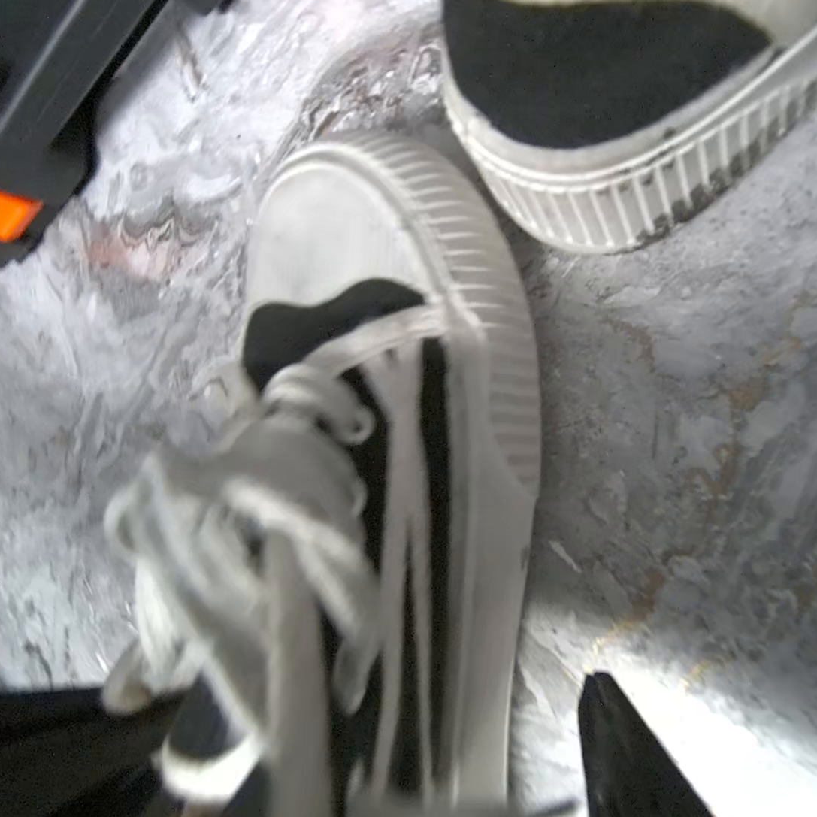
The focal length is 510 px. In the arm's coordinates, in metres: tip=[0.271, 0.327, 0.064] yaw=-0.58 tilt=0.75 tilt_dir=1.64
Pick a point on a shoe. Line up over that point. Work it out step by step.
Shoe: at (625, 86)
Going straight down, the gripper lands at: (562, 630)
Error right in the image ≈ 0.032 m
Error up in the image ≈ 0.105 m
Image right, in the arm's axes = (cos(yaw), sin(yaw)) = (cos(-0.58), sin(-0.58)) = (0.836, -0.548)
Image up, in the arm's axes = (-sin(yaw), cos(yaw)) = (0.548, 0.836)
Move = error right * image right + error up * image up = 0.032 * (0.836, -0.548) + 0.105 * (0.548, 0.836) = (0.084, 0.070) m
Target = tip + move = (0.271, 0.327) + (0.084, 0.070) = (0.355, 0.397) m
Distance to move = sqrt(0.084^2 + 0.070^2) = 0.109 m
Already lined up (within 0.02 m)? 0.109 >= 0.02, so no
